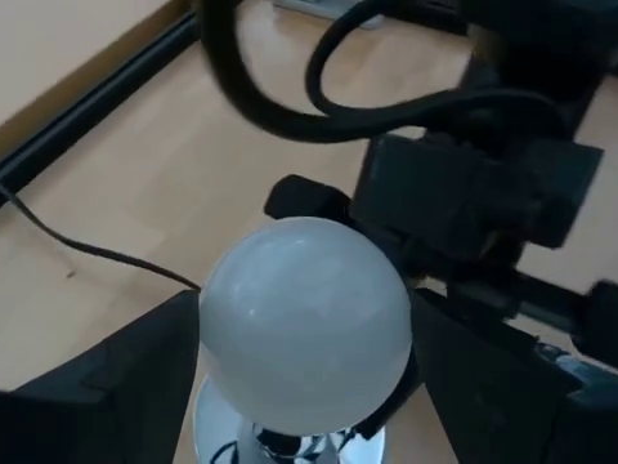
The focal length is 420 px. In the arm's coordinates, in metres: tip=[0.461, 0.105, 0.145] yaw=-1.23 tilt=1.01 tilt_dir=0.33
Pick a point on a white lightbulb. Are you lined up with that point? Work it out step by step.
White lightbulb: pixel (307, 307)
Spot straight below the gripper: (304, 308)
Gap right in the picture ≈ 0.000 m
Gap up in the picture ≈ -0.004 m
Picture right, in the arm's axes = (cos(yaw), sin(yaw)) = (cos(-1.23), sin(-1.23)) = (0.334, -0.942)
Picture up, in the arm's axes = (-sin(yaw), cos(yaw)) = (0.942, 0.334)
Move = gap right * picture right + gap up * picture up = 0.000 * (0.334, -0.942) + (-0.004) * (0.942, 0.334) = (-0.004, -0.001) m
Goal = tip + move = (0.461, 0.105) + (-0.004, -0.001) = (0.457, 0.104) m
Distance to move = sqrt((-0.004)^2 + (-0.001)^2) = 0.004 m
Lined up (within 0.02 m)? 0.004 < 0.02, so yes
